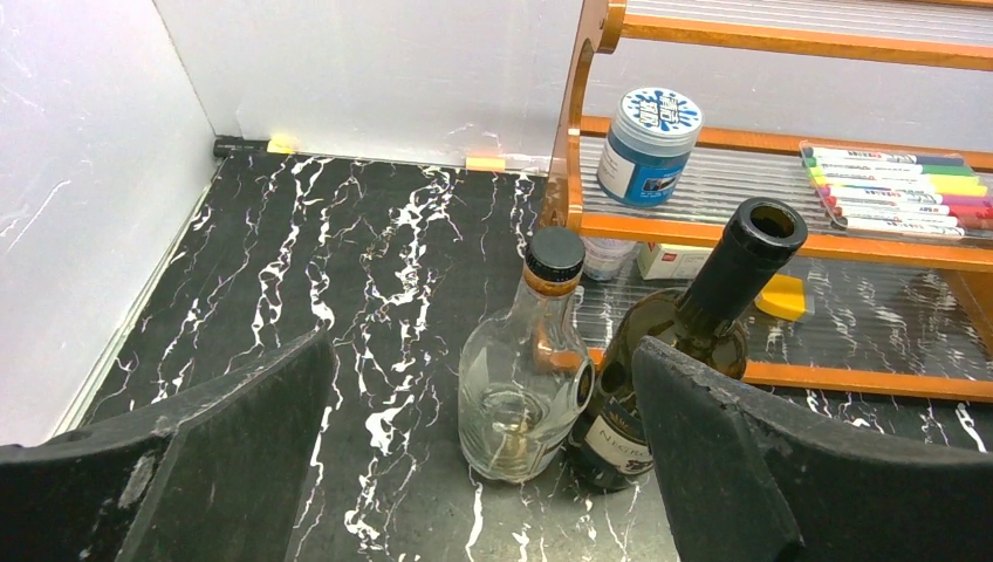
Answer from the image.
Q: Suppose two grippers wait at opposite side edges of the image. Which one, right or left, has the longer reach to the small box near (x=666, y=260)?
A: left
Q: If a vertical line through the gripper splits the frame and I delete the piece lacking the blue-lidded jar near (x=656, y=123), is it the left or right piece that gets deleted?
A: left
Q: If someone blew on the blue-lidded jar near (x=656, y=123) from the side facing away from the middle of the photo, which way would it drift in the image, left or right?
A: left
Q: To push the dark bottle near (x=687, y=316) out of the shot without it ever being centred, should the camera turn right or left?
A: left
